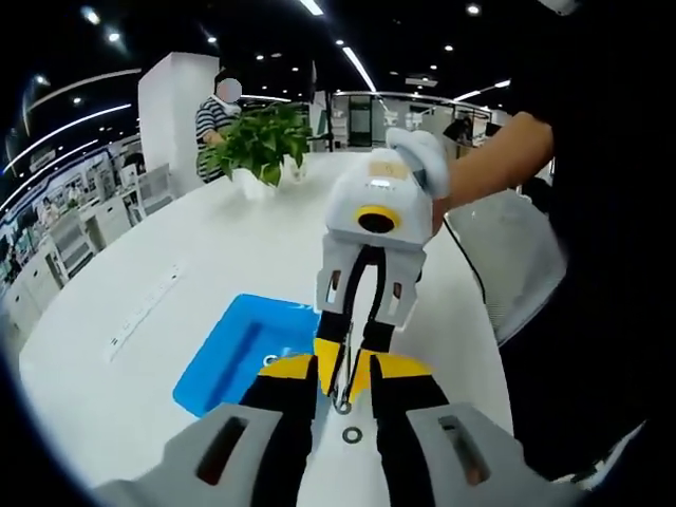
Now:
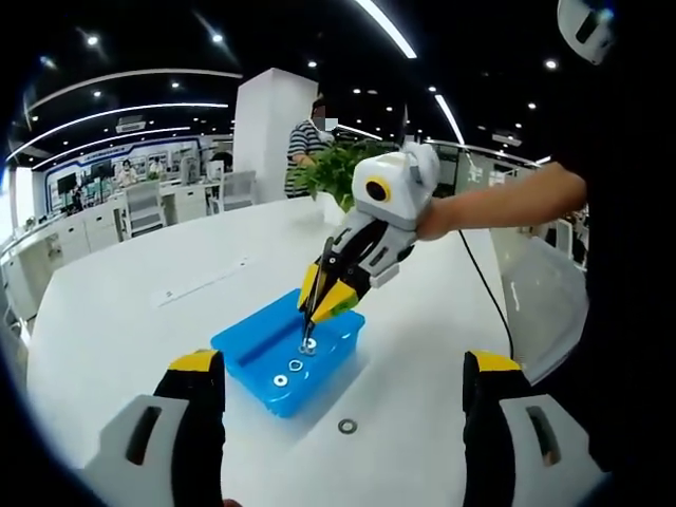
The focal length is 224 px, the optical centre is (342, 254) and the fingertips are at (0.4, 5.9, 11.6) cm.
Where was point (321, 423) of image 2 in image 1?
[323, 439]
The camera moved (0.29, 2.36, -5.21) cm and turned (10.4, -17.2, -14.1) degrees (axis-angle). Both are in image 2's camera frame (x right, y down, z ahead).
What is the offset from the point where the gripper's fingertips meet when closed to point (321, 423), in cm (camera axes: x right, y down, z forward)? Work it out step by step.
Same point in image 1: (323, 439)
Lens distortion: too large to triangulate
Depth ~ 18.7 cm
Right of the camera ~ -2.2 cm
Down from the camera ~ 17.9 cm
From the fingertips = (right, down, depth) - fingertips = (-2.2, 17.9, 18.7) - (0.4, 5.9, 11.6) = (-2.6, 12.0, 7.1) cm
Between the fingers? no
